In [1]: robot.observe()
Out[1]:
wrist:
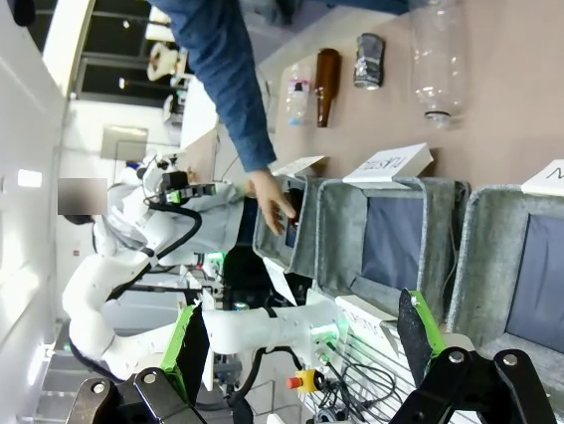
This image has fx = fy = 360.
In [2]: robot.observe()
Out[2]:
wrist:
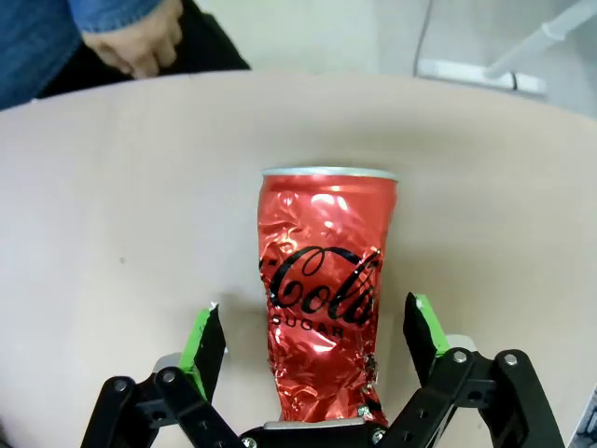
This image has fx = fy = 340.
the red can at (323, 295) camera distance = 13 centimeters
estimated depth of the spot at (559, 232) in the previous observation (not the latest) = 30 centimeters
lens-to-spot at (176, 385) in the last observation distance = 9 centimeters
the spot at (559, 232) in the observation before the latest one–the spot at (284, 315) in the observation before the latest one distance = 64 centimeters
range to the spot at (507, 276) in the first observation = 35 centimeters
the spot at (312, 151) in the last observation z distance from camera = 16 centimeters
